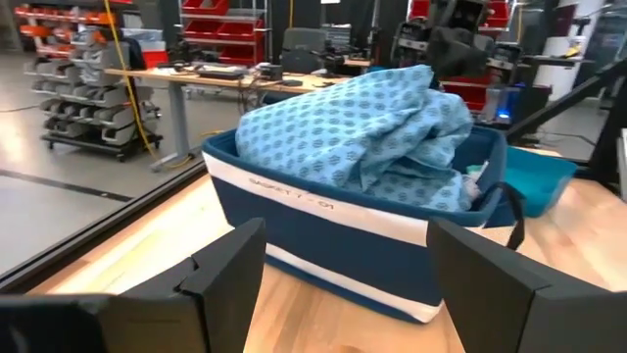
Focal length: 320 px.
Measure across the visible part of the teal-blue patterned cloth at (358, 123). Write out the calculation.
Physical size ≈ 21.1 cm
Opposite edges: (264, 105), (460, 143)
Apparent size = √((460 - 264)² + (143 - 105)²) = 200 px
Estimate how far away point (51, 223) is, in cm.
175.3
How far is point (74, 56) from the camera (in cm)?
224.8
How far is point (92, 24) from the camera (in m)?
2.166
